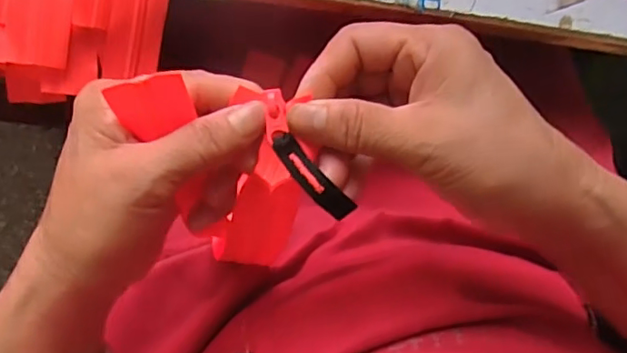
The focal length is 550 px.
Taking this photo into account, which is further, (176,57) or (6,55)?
(176,57)

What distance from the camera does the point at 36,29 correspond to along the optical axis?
31.1cm

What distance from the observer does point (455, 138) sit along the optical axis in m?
0.214

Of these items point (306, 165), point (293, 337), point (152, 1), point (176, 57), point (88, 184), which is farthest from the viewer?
point (176, 57)

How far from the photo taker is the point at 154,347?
334 mm

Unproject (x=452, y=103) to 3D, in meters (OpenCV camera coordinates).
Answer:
(0.056, -0.029, 0.219)

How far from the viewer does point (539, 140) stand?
21.8 cm

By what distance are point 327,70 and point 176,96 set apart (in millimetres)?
66

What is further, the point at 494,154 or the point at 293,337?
the point at 293,337

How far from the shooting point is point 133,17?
1.079 feet

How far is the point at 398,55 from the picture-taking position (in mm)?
234

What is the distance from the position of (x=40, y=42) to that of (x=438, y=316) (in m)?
0.268

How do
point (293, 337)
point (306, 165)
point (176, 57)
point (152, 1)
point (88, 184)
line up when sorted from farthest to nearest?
point (176, 57) → point (152, 1) → point (293, 337) → point (306, 165) → point (88, 184)

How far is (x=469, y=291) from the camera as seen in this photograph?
285 mm

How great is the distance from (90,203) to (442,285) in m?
0.178

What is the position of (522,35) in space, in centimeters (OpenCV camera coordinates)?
(14.1, -9.5, 36.9)

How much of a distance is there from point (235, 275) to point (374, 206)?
10.0cm

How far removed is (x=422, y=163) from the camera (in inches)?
8.66

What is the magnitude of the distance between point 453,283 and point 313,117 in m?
0.122

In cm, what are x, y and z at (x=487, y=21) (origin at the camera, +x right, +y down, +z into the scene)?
(11.4, -10.2, 35.9)

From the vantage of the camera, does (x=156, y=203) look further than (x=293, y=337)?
No

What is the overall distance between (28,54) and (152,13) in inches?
2.91

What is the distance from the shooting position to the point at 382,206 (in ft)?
1.174
